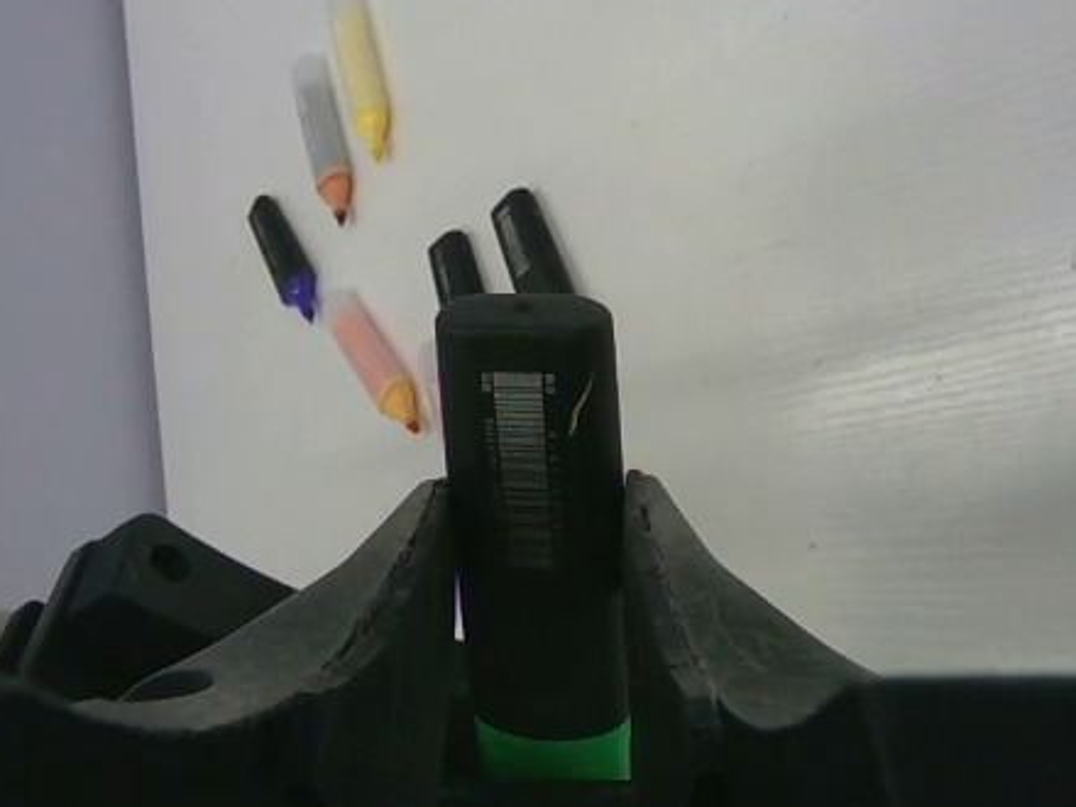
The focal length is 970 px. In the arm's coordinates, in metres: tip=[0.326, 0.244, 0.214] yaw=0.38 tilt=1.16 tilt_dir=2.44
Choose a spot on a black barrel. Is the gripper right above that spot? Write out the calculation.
Black barrel: at (531, 495)
Where the gripper would land: (1038, 470)
Offset right in the image ≈ 0.008 m (measured parallel to the ground, though from here the point appears left of the landing spot)
Offset up in the image ≈ 0.001 m
Image right, in the arm's axes = (cos(yaw), sin(yaw)) = (cos(0.38), sin(0.38)) = (0.929, 0.371)
Image up, in the arm's axes = (-sin(yaw), cos(yaw)) = (-0.371, 0.929)
Move = offset right × image right + offset up × image up = 0.008 × (0.929, 0.371) + 0.001 × (-0.371, 0.929) = (0.007, 0.004) m
Goal = tip + move = (0.326, 0.244) + (0.007, 0.004) = (0.333, 0.248) m
Length of the move = √(0.007² + 0.004²) = 0.008 m
Lined up (within 0.02 m)? 0.008 < 0.02, so yes
